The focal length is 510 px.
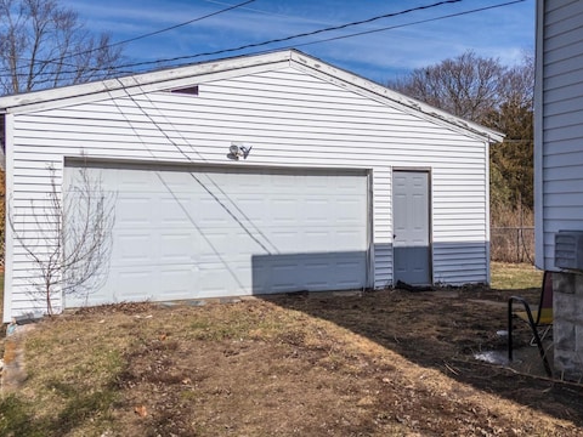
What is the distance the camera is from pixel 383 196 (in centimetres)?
907

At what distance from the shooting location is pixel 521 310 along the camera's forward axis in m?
6.92

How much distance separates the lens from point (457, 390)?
3882 mm

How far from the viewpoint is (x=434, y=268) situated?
30.9ft

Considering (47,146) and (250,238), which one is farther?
(250,238)

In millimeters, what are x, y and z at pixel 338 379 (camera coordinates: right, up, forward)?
(383, -1318, 4155)

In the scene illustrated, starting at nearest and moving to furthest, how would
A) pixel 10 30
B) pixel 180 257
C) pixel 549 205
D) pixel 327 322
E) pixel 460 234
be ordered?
pixel 549 205 → pixel 327 322 → pixel 180 257 → pixel 460 234 → pixel 10 30

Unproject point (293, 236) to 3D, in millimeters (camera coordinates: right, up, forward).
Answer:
(31, -303, 8743)

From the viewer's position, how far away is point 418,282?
9416 mm

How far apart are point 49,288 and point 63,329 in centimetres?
120

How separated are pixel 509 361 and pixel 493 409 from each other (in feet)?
4.49

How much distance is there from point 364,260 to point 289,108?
301 centimetres

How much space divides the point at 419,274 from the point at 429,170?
6.39ft

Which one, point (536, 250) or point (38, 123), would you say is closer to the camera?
point (536, 250)

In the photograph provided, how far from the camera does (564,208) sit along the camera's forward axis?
4227 mm

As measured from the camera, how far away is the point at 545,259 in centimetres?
441

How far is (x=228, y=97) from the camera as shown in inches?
318

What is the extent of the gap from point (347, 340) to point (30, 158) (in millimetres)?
4902

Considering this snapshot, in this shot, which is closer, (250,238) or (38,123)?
(38,123)

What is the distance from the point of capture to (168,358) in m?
4.83

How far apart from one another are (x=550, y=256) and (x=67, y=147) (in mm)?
6220

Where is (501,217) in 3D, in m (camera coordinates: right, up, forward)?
(6.69, 0.02, 16.24)

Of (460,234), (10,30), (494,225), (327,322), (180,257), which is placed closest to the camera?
(327,322)
